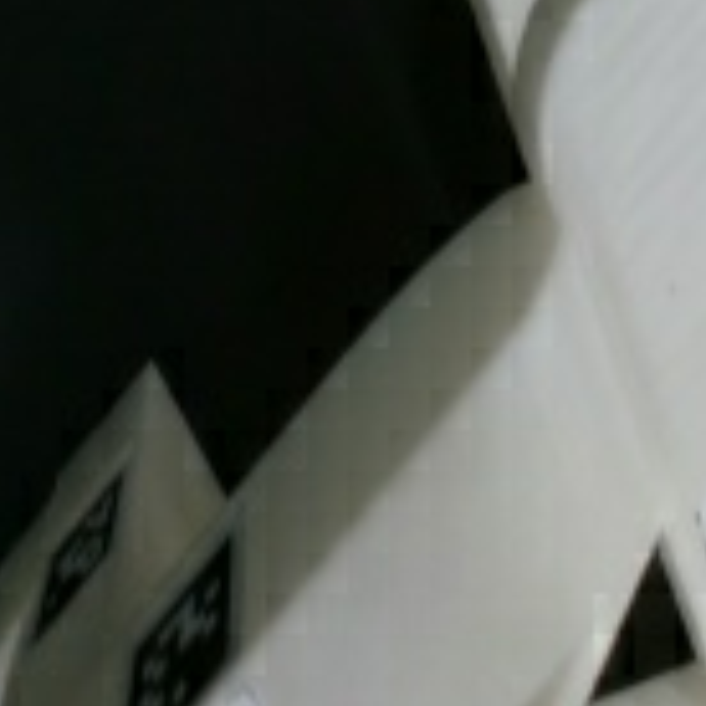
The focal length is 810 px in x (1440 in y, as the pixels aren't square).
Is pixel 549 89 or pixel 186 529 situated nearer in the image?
pixel 549 89

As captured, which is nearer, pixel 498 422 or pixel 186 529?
pixel 498 422

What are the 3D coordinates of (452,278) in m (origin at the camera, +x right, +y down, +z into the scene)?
(0.015, -0.006, 0.117)

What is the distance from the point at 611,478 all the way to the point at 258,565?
0.05 meters

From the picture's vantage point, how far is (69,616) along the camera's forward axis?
0.17 meters

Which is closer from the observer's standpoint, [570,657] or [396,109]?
[570,657]

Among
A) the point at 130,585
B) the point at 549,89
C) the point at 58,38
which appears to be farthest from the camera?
the point at 58,38

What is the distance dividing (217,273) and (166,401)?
0.02m

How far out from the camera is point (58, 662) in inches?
6.19

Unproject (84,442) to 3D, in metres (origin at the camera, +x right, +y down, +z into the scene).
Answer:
(-0.067, 0.013, 0.208)

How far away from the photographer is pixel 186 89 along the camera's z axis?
7.54 inches

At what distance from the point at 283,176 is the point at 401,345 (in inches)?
3.38

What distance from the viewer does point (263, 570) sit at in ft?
0.38

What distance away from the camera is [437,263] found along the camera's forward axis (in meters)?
0.12

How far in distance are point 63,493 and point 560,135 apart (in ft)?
0.46

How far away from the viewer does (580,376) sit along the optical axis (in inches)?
4.13

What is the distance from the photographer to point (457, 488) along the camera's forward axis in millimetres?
104

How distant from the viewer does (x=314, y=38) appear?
19.1cm

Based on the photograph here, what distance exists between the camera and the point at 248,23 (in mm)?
189

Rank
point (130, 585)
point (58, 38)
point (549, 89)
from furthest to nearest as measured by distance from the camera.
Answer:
point (58, 38) → point (130, 585) → point (549, 89)

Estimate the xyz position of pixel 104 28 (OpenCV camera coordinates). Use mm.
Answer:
(-56, -41, 187)
